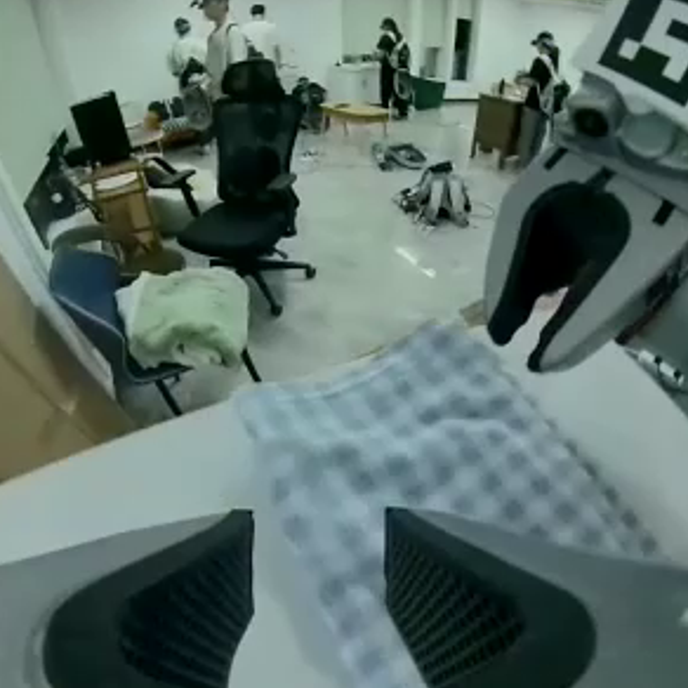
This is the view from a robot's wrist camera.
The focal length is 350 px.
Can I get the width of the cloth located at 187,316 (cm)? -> Just about 39 centimeters.
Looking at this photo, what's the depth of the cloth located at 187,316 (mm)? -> Estimated at 1035 millimeters.
